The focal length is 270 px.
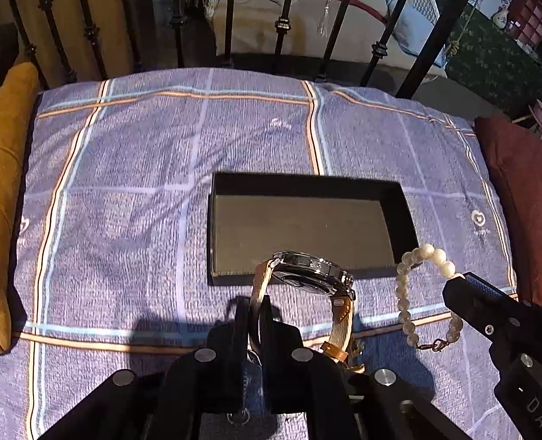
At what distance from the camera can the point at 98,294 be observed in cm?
20.3

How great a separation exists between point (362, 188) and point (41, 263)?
0.353 metres

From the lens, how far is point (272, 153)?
1.008ft

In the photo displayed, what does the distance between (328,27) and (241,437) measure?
1.203 m

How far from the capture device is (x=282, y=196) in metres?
0.282

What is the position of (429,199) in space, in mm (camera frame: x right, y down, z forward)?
(219, -31, 322)

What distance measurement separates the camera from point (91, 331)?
0.599 ft

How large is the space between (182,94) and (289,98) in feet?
0.497

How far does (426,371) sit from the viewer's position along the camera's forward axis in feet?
0.700

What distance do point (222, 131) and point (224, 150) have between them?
3.1 cm

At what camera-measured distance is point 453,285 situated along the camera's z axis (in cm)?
11.7

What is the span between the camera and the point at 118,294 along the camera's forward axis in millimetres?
207

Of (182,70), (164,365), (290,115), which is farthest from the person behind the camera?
(182,70)

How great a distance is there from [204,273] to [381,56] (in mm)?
601

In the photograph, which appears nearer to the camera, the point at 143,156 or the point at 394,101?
the point at 143,156

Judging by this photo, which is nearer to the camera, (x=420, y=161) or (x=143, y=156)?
(x=143, y=156)

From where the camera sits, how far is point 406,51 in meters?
0.876

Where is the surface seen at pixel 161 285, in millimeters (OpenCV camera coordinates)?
(-95, 57, 214)

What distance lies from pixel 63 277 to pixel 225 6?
3.616 feet

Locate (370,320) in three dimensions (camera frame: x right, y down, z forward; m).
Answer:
(0.100, 0.098, 0.239)

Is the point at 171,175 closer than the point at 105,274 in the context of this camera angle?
No

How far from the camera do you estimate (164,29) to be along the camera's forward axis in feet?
4.091

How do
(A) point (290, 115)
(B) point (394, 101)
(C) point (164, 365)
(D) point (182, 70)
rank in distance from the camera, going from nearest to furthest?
1. (C) point (164, 365)
2. (A) point (290, 115)
3. (D) point (182, 70)
4. (B) point (394, 101)
